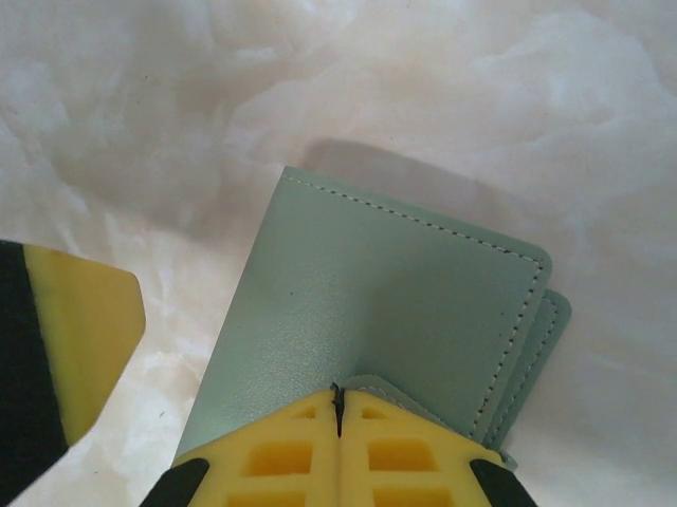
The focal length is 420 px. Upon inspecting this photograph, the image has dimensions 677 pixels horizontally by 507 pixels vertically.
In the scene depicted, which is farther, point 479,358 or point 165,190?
point 165,190

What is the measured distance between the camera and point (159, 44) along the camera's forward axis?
141 millimetres

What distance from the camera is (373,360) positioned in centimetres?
9.9

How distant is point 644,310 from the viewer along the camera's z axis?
0.096 meters

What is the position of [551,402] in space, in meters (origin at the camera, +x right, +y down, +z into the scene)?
(0.053, 0.036, 0.102)

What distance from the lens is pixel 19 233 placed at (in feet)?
0.532

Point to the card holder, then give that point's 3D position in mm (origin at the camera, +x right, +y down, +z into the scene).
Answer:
[370, 305], at (8, 12, 101)

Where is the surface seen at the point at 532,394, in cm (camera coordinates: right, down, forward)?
(4.9, 3.4, 10.4)

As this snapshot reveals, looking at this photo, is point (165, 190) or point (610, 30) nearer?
point (610, 30)

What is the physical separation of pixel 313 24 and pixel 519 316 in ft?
0.330

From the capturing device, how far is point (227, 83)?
133 millimetres

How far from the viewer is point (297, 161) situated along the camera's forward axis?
125 mm

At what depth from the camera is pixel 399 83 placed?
0.378 ft

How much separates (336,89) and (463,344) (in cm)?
7.9

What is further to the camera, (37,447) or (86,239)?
(86,239)

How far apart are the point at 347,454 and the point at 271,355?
0.163 ft

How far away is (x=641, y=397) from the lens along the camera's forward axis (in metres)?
0.096

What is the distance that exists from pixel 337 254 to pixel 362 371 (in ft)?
0.096
